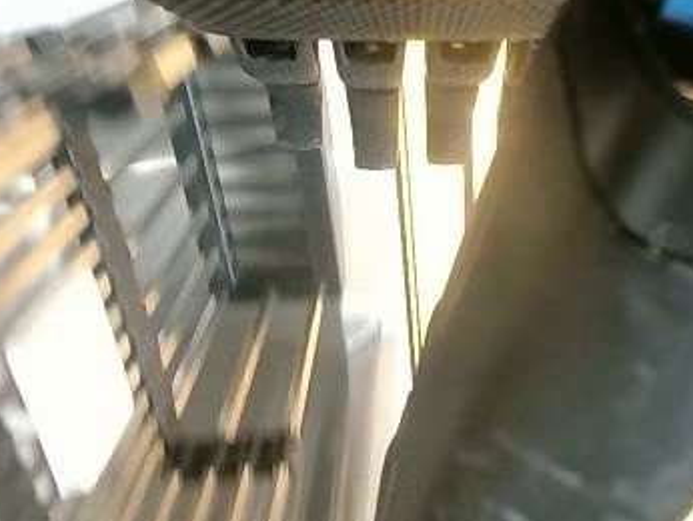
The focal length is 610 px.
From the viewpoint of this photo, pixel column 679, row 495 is 57mm away.
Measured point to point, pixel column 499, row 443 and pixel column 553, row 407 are 8mm apart.
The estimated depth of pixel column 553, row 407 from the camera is 55mm.
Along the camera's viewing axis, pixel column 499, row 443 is 60mm out.
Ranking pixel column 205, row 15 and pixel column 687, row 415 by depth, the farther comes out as pixel column 205, row 15.
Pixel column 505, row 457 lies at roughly 60mm from the camera.
